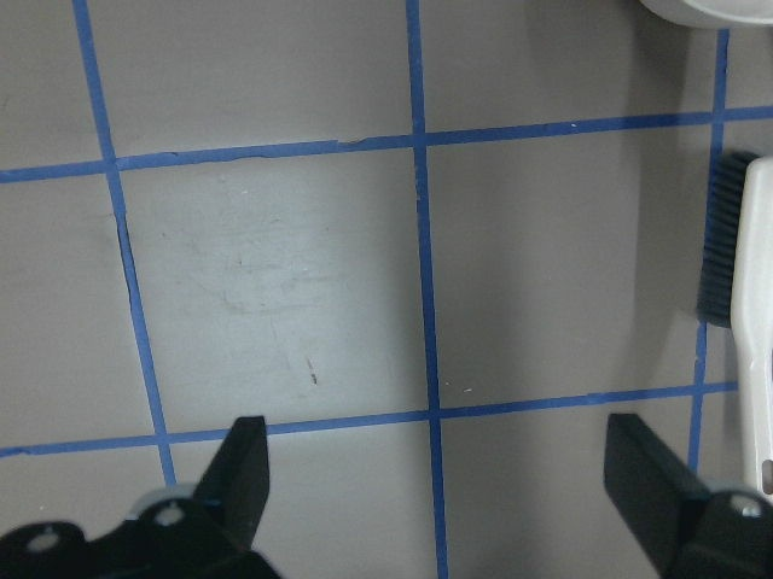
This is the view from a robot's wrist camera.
distance from fingertips to the brush @ 749,302:
374 mm
